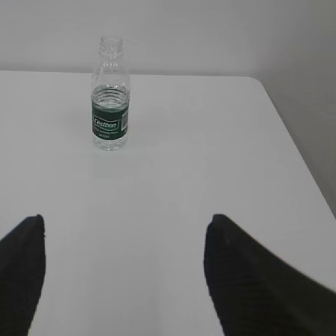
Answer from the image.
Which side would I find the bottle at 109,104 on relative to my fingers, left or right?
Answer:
left
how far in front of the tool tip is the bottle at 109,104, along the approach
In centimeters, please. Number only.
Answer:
39
